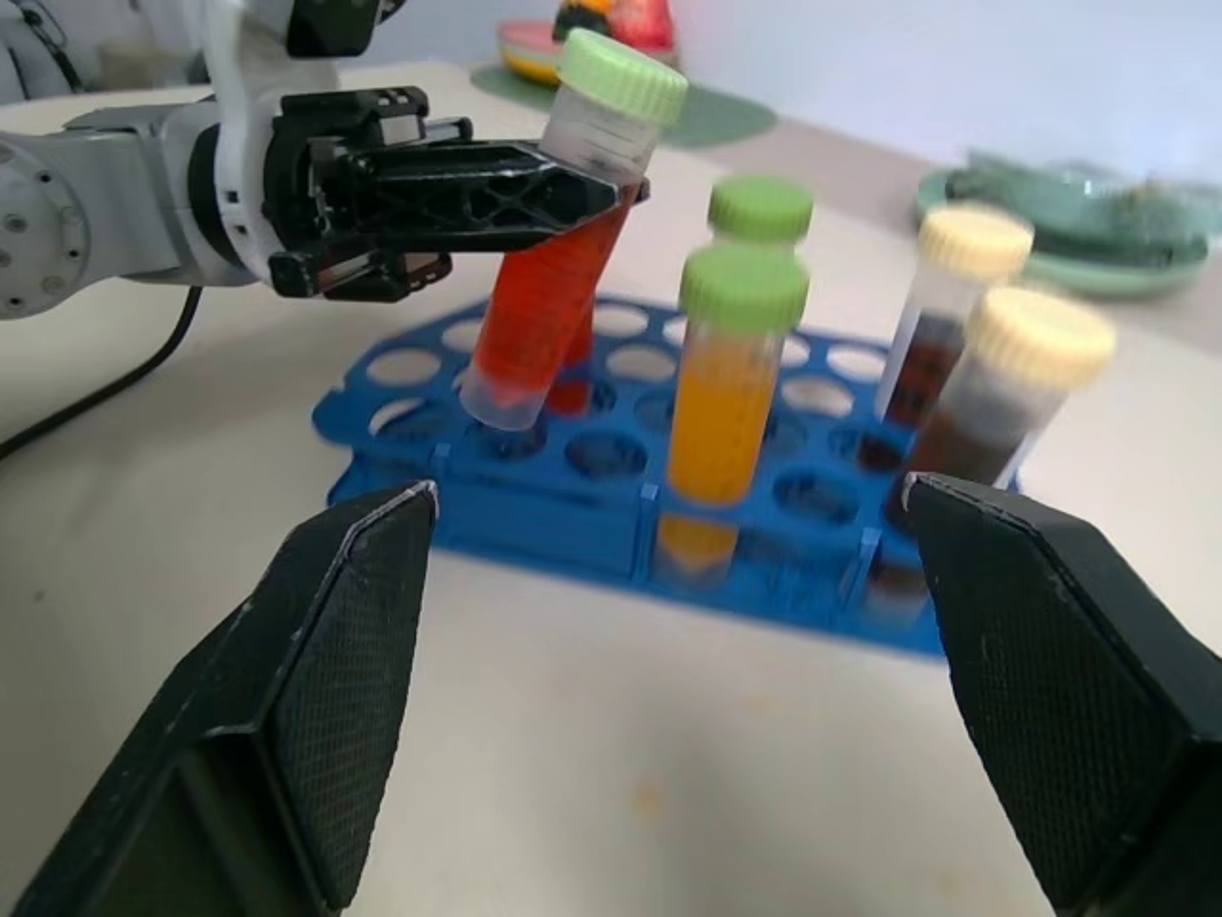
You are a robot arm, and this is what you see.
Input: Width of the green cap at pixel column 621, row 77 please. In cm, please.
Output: Roughly 1.5 cm.
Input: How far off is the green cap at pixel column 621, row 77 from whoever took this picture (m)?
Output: I'd estimate 0.175 m.
